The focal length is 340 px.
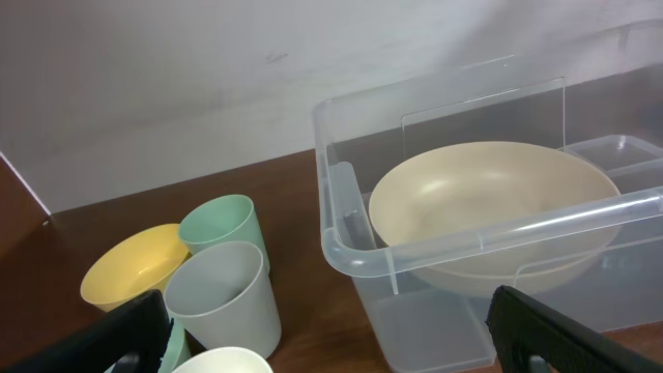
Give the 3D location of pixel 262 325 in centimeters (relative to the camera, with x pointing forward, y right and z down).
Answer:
(25.9, -5.4, 10.7)

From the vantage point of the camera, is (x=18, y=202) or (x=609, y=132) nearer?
(x=609, y=132)

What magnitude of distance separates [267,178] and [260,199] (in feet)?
0.21

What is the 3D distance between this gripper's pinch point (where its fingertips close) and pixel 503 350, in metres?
0.05

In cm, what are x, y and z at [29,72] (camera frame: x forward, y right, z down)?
(53.8, -49.0, -18.6)

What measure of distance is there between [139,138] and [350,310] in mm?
504

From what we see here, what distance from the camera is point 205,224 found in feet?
1.16

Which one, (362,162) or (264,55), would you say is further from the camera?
(264,55)

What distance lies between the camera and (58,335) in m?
0.36

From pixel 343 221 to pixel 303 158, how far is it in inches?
15.30

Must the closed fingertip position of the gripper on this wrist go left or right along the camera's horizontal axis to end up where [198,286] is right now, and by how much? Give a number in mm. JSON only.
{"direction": "left", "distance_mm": 108}

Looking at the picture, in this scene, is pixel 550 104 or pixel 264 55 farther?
pixel 264 55

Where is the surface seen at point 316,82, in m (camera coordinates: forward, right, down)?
(0.563, -0.027, -0.175)

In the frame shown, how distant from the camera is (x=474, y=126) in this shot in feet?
1.32

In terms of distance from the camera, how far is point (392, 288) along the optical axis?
0.608ft

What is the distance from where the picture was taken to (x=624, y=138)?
1.344 feet

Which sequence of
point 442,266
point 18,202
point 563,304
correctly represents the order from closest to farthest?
point 442,266 → point 563,304 → point 18,202

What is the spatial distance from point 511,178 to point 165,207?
51.5 centimetres

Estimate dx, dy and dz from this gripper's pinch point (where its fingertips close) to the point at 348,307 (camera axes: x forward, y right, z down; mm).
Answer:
(210, 15, 75)

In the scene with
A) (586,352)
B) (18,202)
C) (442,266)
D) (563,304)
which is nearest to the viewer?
(586,352)

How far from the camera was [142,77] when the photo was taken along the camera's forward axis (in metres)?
0.55

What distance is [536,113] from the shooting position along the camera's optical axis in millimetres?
399

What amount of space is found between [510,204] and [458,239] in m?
0.20

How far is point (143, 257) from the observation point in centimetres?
40.9

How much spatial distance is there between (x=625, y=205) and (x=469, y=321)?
0.10 metres

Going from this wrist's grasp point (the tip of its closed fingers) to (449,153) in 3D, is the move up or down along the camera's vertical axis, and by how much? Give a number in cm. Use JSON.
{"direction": "up", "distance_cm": 7.1}

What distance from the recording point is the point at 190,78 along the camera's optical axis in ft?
1.80
